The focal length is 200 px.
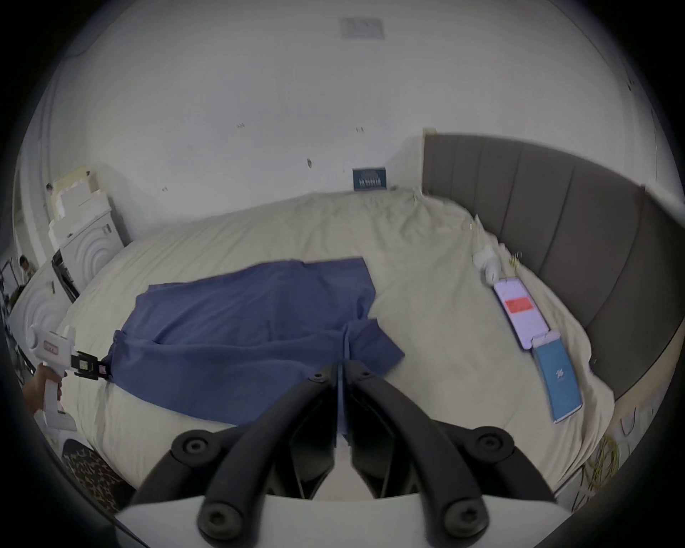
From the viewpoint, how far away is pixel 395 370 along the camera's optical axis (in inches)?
9.79

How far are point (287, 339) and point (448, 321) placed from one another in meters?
0.256

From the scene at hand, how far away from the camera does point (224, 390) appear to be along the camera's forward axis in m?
0.218

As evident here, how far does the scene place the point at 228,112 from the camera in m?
0.713

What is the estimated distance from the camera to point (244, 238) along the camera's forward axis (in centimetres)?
62.1

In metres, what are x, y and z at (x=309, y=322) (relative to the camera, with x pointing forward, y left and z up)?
(0.314, 0.053, -0.076)

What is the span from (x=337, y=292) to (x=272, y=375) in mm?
178

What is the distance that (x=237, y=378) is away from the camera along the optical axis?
0.233 meters

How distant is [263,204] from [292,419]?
116.5cm

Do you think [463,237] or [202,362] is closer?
[202,362]

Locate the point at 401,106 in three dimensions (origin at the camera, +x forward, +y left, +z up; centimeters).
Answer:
(76.6, -29.6, 84.8)

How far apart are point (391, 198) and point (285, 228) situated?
1.492 feet

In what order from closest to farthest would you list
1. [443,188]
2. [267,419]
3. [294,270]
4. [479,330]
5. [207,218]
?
[267,419]
[479,330]
[294,270]
[443,188]
[207,218]

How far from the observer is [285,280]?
0.386m

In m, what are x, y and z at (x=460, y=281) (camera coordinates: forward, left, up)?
(0.360, -0.234, -0.013)

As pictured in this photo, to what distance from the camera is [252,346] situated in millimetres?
278

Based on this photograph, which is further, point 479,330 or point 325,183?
point 325,183

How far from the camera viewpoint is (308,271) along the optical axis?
409 mm

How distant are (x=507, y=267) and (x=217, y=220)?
1154mm

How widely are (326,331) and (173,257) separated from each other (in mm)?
703

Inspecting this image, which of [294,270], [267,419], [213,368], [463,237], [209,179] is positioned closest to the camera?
[267,419]

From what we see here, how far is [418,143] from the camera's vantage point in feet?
2.902

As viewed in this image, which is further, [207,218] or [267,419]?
[207,218]
